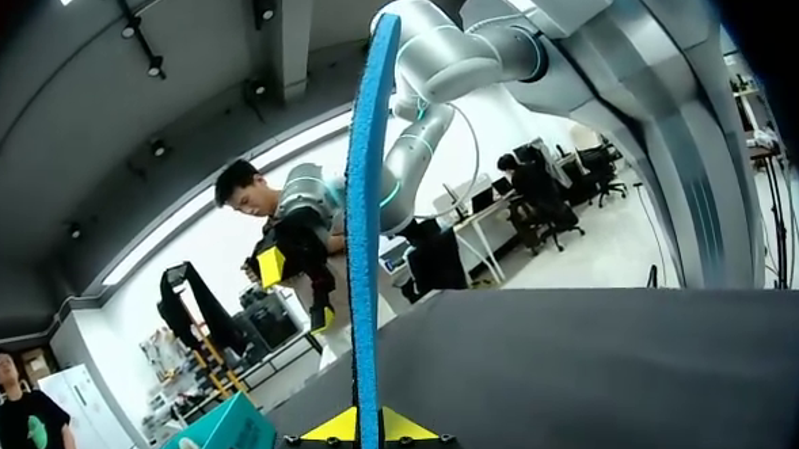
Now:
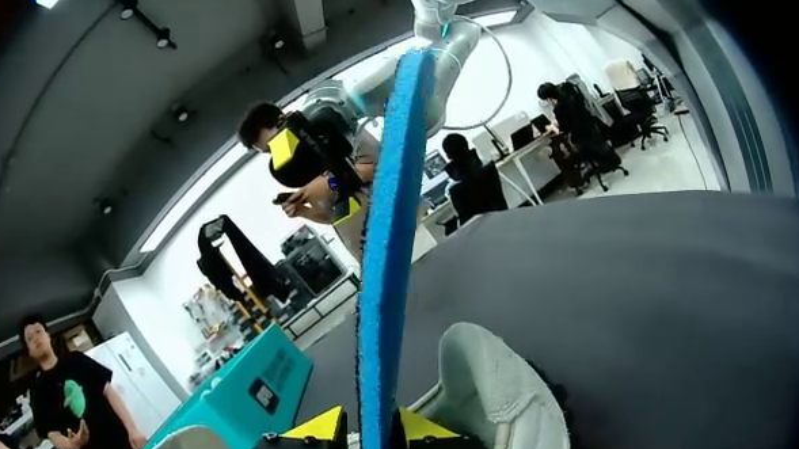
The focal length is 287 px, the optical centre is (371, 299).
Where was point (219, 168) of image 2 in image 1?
[187, 211]
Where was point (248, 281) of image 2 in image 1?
[206, 330]
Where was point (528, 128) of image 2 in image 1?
[489, 191]
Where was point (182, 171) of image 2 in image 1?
[151, 208]
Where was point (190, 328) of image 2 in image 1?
[145, 369]
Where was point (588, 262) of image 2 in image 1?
[529, 359]
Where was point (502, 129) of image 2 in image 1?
[463, 192]
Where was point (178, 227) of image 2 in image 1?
[142, 264]
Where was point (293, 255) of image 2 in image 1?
[252, 309]
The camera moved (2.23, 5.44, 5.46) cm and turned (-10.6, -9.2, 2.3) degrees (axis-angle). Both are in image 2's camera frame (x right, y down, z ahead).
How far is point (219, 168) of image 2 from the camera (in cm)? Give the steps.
Match in image 1: (187, 211)
Lens distortion: too large to triangulate
Depth ≈ 251.1 cm
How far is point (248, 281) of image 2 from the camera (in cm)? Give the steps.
Match in image 1: (206, 330)
Lens distortion: too large to triangulate
Depth ≈ 266.6 cm
